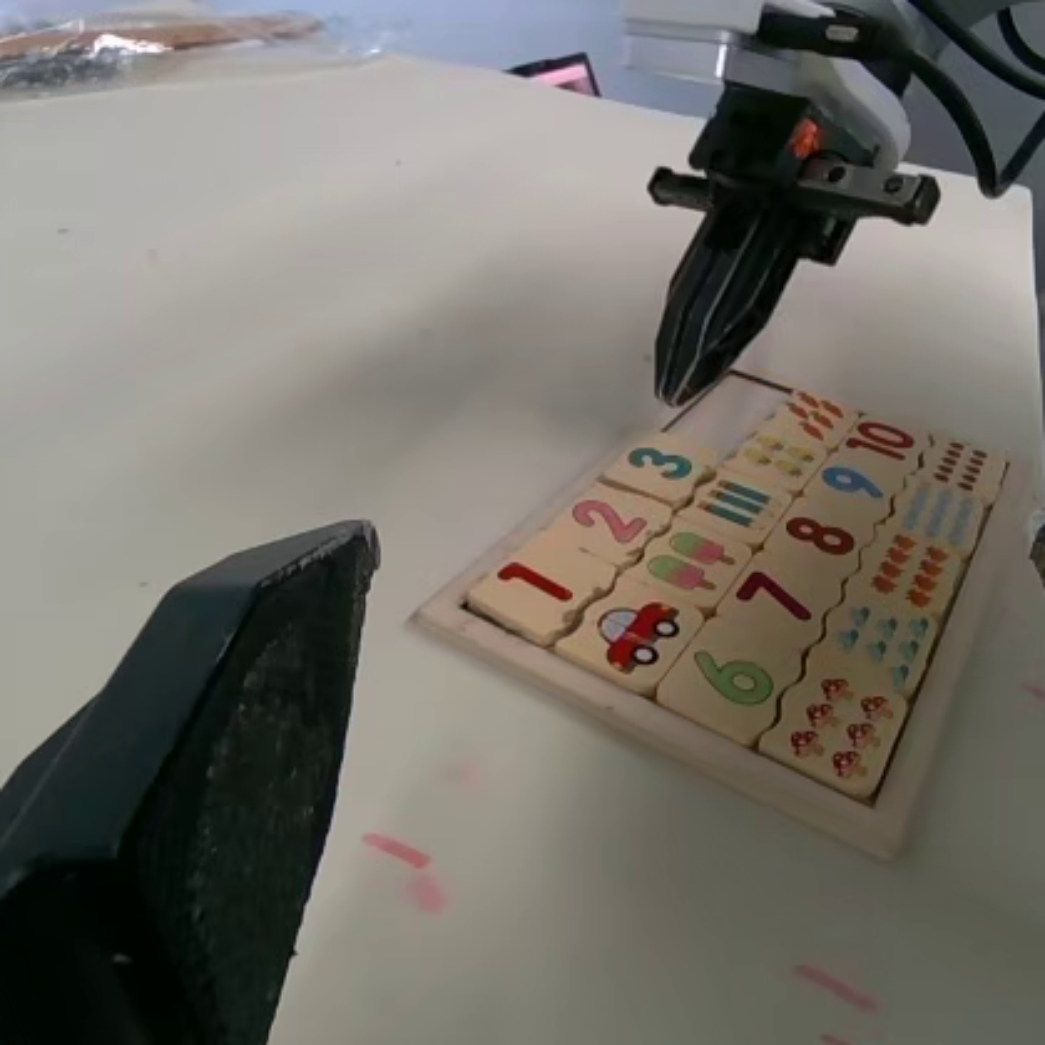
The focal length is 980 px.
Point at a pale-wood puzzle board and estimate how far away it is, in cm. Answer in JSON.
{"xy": [760, 590], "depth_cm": 27.2}
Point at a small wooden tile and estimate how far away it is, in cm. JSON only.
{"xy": [533, 595], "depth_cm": 25.7}
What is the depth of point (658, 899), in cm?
19.2
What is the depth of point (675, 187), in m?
0.359
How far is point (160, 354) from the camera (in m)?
0.347
